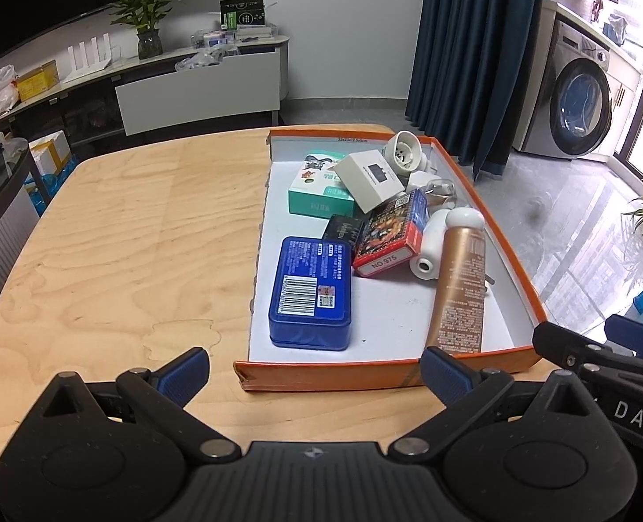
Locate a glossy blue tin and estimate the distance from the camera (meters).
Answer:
(311, 294), 0.236 meters

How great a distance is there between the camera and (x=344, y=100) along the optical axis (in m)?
1.640

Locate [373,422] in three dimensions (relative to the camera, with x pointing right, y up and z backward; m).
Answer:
(0.036, -0.109, -0.203)

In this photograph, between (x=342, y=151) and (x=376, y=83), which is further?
(x=376, y=83)

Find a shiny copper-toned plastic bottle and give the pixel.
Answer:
(461,283)

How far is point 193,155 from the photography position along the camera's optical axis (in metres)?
0.465

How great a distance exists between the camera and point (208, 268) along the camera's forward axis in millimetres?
298

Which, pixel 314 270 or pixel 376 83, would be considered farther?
pixel 376 83

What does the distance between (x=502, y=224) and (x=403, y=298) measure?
3.145 feet

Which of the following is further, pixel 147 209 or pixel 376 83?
pixel 376 83

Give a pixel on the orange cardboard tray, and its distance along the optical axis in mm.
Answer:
[331,377], 202 mm

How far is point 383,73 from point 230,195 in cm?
157.6

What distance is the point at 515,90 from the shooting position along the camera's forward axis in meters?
0.923

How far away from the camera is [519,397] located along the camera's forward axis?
0.078 metres

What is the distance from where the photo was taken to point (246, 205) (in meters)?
0.370

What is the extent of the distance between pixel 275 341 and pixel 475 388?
178 mm

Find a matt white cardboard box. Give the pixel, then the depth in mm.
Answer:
[368,180], 309 mm

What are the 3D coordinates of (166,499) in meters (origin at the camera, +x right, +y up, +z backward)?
(-0.026, -0.040, -0.040)

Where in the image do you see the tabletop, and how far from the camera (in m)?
(133, 239), 0.326 m

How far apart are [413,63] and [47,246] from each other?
1833mm

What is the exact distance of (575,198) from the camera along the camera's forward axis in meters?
1.278

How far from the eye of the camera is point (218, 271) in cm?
29.6
